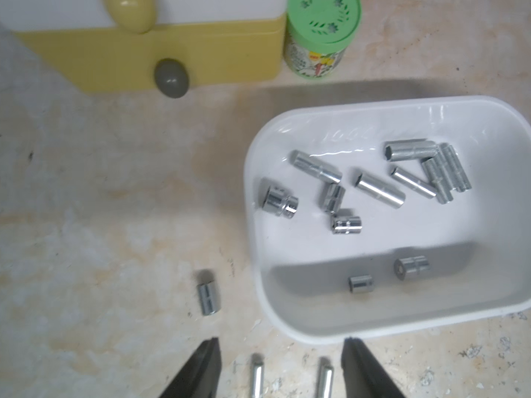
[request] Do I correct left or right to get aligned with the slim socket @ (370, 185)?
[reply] The slim socket @ (370, 185)? right.
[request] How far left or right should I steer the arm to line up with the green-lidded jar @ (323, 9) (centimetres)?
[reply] Should be 3 cm right.
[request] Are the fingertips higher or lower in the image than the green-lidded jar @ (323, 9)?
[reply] The fingertips are lower in the image.
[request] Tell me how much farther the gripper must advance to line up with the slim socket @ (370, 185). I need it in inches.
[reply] That'd be 7 in.
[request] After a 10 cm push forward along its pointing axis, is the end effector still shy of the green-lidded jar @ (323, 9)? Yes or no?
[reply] Yes
